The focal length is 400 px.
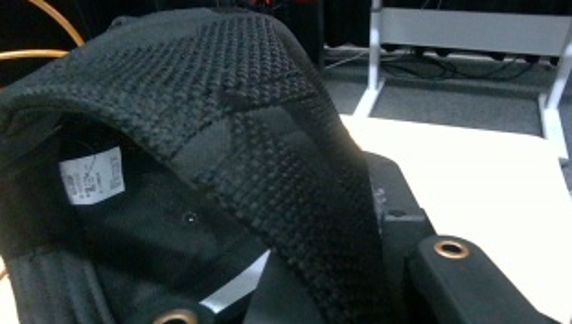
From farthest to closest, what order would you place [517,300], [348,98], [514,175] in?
[348,98] → [514,175] → [517,300]

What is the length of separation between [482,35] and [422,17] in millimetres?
247

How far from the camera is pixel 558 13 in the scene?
1.656 meters

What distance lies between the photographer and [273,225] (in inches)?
2.42

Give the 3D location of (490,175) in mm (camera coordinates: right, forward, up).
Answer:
(229, 432, -15)

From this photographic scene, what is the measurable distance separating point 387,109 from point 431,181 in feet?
4.386

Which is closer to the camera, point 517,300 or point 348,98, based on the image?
point 517,300

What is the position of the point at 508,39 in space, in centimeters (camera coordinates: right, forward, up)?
(86.3, 149.2, 47.4)

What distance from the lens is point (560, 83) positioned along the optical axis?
1.461m

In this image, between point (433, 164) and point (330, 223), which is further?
point (433, 164)

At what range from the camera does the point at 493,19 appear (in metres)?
1.472

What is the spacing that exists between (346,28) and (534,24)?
95.5cm

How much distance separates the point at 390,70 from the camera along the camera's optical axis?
1994mm

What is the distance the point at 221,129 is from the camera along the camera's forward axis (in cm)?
6.5

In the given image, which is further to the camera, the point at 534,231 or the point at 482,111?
the point at 482,111

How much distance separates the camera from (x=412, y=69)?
78.85 inches

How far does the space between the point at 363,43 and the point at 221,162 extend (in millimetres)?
2245

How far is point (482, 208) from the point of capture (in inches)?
15.43

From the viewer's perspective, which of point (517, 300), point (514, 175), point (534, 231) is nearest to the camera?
point (517, 300)

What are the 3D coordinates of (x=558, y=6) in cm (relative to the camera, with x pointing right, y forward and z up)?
(117.1, 164.0, 66.9)

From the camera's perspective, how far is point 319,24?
66.51 inches

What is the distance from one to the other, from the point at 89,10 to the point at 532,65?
1.946 meters

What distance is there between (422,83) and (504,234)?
1637 millimetres
